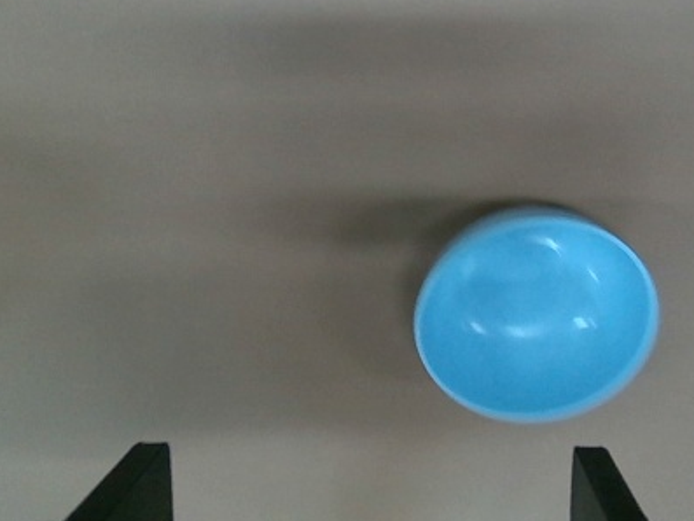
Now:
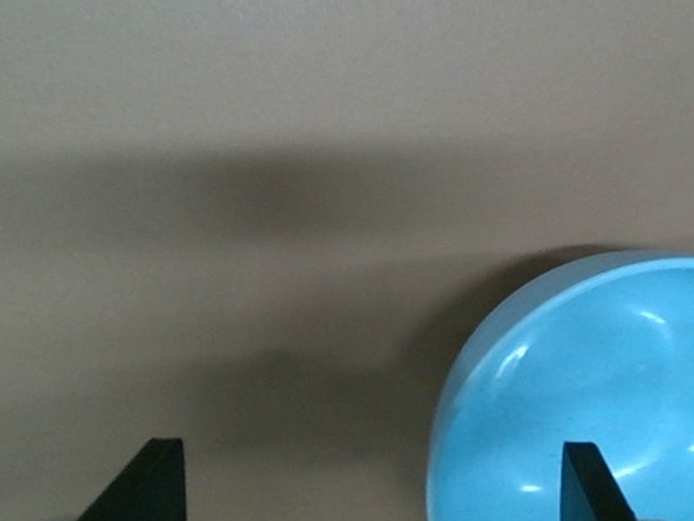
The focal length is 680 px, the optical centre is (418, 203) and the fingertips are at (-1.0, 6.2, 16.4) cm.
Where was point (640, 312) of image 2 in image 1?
[550, 242]
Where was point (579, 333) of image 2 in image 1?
[513, 250]
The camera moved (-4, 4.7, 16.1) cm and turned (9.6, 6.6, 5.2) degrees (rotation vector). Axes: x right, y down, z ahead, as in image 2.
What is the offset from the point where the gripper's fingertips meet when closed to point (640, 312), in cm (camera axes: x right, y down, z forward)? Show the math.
Match in image 1: (550, 242)
Lens distortion: small
With the camera's turn undone = (550, 242) rotated by (-9.6, -6.6, -5.2) degrees = (480, 348)
Shift in x = 480 − 640 = -160 px
Pixels from centre = 480 − 418 = 62 px
Depth = (focal length × move right − pixels from centre × move ahead) ÷ shift = (680 × (-4) − 62 × 16.1) ÷ (-160) = (-2720 − 998.2) ÷ (-160) = -3718.2 ÷ (-160) = 23.2 cm
Right of the camera = (x − centre x) × depth ÷ focal length = (640 − 418) × 23.2 ÷ 680 = 7.6 cm
Down from the camera = (y − centre y) × depth ÷ focal length = (312 − 203) × 23.2 ÷ 680 = 3.7 cm
From the fingertips = (right, down, depth) − fingertips = (7.6, 3.7, 23.2) − (-1.0, 6.2, 16.4) = (8.6, -2.5, 6.8) cm
Would the fingertips close on that exact spot? no
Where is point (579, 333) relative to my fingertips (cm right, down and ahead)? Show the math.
Match in image 1: (513, 250)
Lens distortion: small
With the camera's turn undone = (513, 250) rotated by (-9.6, -6.6, -5.2) degrees = (445, 360)
Shift in x = 445 − 579 = -134 px
Pixels from centre = 445 − 418 = 27 px
Depth = (focal length × move right − pixels from centre × move ahead) ÷ shift = (680 × (-4) − 27 × 16.1) ÷ (-134) = (-2720 − 434.7) ÷ (-134) = -3154.7 ÷ (-134) = 23.5 cm
Right of the camera = (x − centre x) × depth ÷ focal length = (579 − 418) × 23.5 ÷ 680 = 5.6 cm
Down from the camera = (y − centre y) × depth ÷ focal length = (333 − 203) × 23.5 ÷ 680 = 4.5 cm
From the fingertips = (right, down, depth) − fingertips = (5.6, 4.5, 23.5) − (-1.0, 6.2, 16.4) = (6.6, -1.7, 7.1) cm
Would the fingertips close on that exact spot? no
